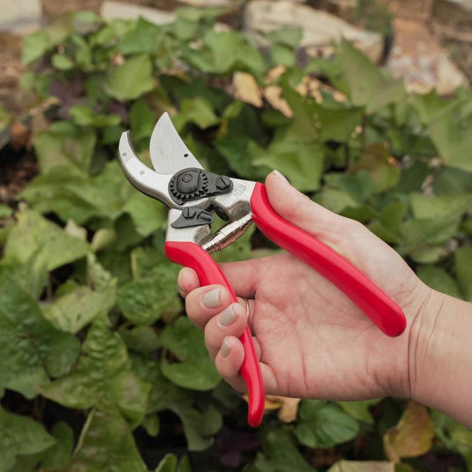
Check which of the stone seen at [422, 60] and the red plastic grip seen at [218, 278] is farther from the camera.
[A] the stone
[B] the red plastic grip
A
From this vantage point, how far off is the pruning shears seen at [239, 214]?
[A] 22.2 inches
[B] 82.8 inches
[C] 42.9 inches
A
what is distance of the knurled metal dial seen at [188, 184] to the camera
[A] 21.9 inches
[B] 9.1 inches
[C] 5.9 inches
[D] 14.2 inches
A
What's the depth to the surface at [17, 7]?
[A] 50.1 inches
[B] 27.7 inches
A
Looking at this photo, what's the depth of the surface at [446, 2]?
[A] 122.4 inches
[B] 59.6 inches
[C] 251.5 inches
B
